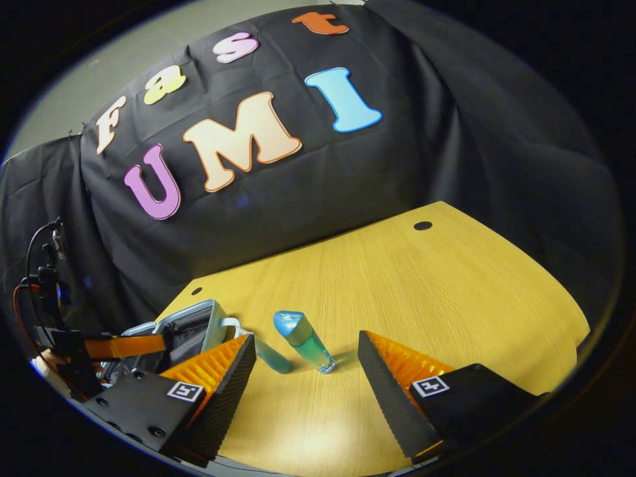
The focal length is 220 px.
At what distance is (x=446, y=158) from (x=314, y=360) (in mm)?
764

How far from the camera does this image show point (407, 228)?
58.1cm

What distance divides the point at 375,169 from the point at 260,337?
629 millimetres

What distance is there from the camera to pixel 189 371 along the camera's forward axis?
0.08m

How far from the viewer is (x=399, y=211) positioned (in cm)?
69.1

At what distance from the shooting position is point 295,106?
1.918 feet

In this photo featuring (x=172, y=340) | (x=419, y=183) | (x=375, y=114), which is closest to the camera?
(x=172, y=340)

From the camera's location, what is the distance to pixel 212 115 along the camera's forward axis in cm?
59.5

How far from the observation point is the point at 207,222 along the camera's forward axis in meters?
0.73

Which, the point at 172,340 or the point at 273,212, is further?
the point at 273,212

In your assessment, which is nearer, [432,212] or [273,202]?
[432,212]

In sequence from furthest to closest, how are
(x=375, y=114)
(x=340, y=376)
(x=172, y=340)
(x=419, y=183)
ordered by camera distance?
(x=419, y=183) → (x=375, y=114) → (x=172, y=340) → (x=340, y=376)

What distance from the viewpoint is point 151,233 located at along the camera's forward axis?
0.74 meters

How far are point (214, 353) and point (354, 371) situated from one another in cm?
22.8

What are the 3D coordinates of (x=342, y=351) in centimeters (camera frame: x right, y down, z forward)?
(4.2, 20.2, 29.3)

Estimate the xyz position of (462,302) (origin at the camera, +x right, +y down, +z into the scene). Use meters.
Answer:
(0.237, 0.114, 0.274)

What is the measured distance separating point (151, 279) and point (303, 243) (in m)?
0.83

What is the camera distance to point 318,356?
235mm

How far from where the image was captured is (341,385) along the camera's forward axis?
0.23 meters

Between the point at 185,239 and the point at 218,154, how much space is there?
416 millimetres

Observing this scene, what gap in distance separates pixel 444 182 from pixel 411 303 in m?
0.54

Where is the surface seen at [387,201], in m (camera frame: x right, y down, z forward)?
(0.236, -0.143, 0.680)

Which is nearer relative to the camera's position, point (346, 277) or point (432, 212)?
point (346, 277)
